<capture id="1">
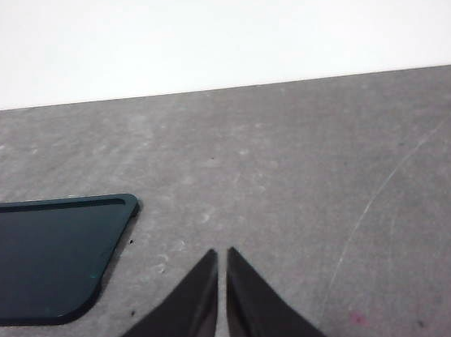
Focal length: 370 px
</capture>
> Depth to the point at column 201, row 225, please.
346 millimeters
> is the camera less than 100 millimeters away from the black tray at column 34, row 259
no
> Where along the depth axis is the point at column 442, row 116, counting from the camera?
466 millimeters
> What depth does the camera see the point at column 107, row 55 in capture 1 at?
687 millimeters
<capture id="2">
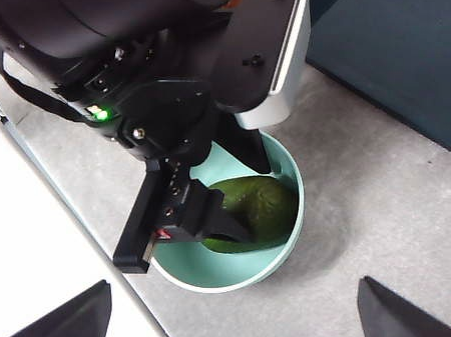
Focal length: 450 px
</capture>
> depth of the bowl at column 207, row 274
320 millimeters
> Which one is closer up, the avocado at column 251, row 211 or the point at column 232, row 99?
the point at column 232, row 99
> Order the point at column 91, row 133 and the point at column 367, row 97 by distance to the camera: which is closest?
the point at column 367, row 97
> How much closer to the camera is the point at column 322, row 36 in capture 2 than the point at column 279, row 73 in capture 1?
275 millimeters
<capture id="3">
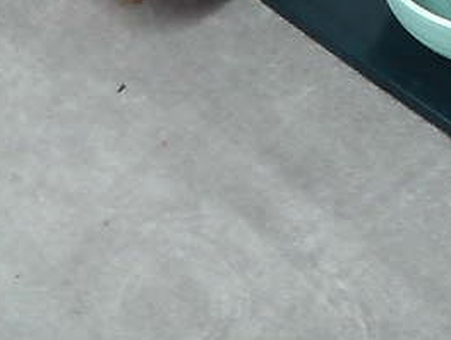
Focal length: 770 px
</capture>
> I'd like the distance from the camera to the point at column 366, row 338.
322 millimeters
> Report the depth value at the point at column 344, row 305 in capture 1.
247 millimeters
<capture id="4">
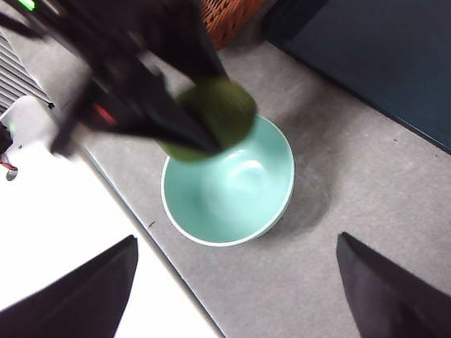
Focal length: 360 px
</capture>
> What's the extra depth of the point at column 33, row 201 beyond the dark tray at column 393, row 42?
113 millimeters
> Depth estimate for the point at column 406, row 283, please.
87 millimeters
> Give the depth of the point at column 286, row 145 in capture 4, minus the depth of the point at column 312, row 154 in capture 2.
-57 millimeters
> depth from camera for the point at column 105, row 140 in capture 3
393 millimeters
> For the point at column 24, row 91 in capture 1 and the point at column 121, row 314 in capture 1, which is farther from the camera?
the point at column 24, row 91 in capture 1
